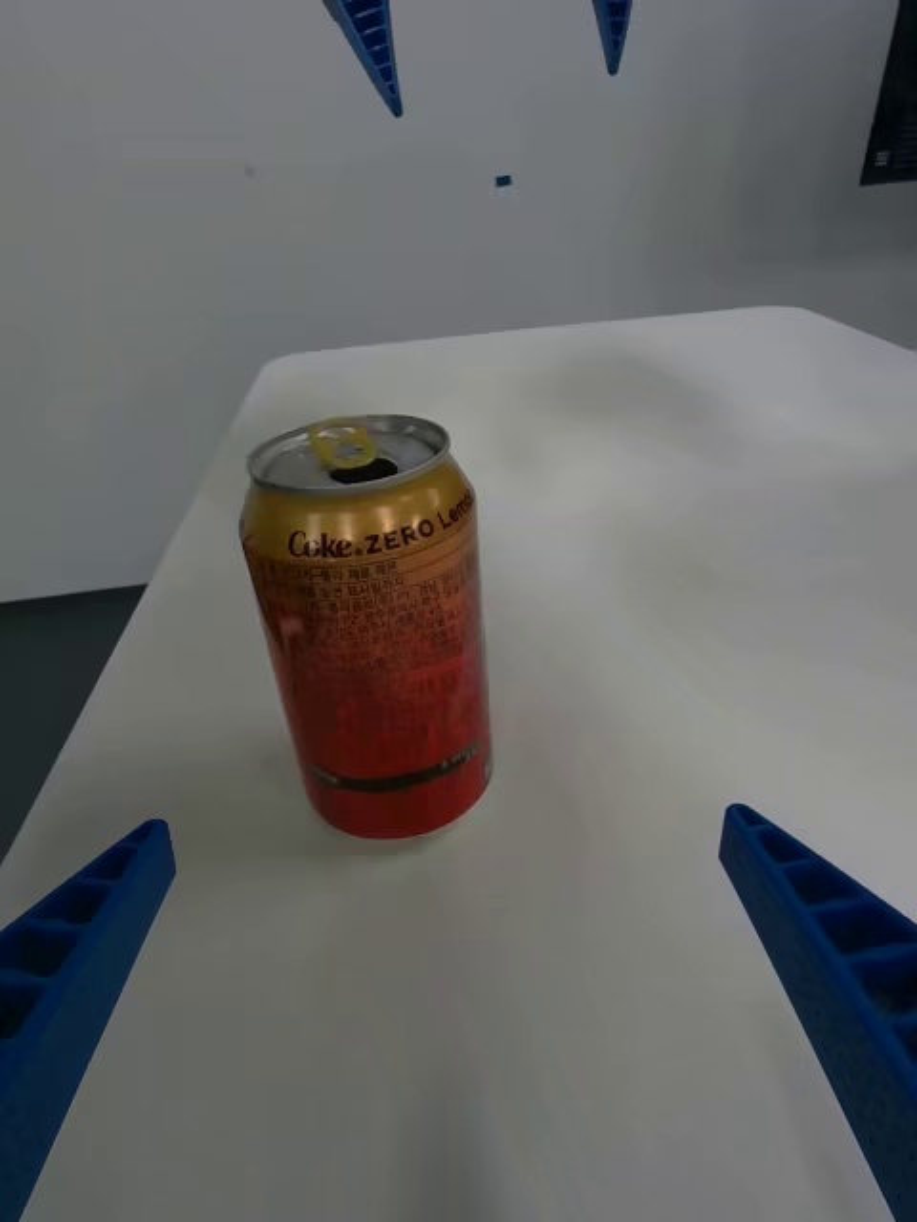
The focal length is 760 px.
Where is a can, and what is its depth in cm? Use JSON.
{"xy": [369, 631], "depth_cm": 19.6}
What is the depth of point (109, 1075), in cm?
18.2
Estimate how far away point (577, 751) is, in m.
0.272
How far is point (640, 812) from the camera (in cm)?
24.6
